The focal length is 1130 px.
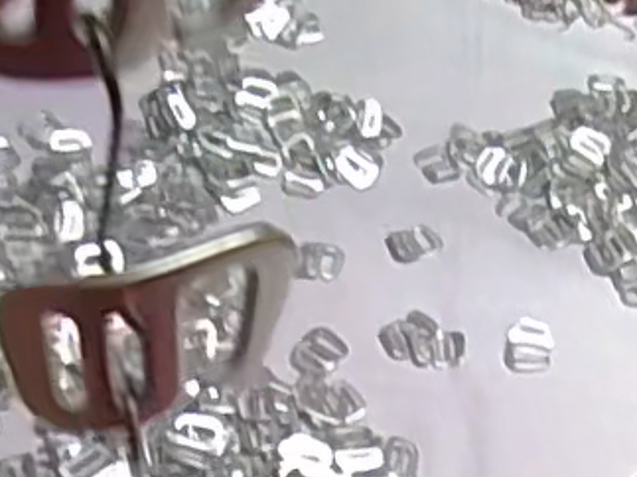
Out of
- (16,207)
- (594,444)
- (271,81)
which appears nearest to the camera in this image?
(594,444)

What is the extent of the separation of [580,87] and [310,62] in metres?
0.208

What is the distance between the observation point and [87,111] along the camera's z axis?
819mm

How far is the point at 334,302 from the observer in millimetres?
699

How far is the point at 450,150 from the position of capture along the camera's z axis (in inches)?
31.21

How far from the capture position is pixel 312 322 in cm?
68.4

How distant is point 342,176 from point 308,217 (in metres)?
0.044

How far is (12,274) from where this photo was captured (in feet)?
2.319

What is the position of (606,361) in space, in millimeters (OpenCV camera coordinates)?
(174, 74, 672)

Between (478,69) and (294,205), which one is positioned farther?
(478,69)

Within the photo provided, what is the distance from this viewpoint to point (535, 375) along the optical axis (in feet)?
2.167

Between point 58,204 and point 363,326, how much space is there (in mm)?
221

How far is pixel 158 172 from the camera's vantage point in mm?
772

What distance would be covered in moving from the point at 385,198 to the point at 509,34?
0.749 feet

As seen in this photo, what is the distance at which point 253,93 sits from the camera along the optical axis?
0.820 meters

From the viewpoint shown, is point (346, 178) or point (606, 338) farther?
point (346, 178)

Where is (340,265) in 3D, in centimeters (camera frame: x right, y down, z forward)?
(1.4, 1.7, 72.3)

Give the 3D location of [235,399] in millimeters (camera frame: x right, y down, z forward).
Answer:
(-45, 89, 632)

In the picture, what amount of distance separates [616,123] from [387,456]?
334 millimetres

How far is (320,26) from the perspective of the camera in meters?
0.903

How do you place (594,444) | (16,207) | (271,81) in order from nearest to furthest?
(594,444) → (16,207) → (271,81)

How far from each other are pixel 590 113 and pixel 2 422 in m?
0.458
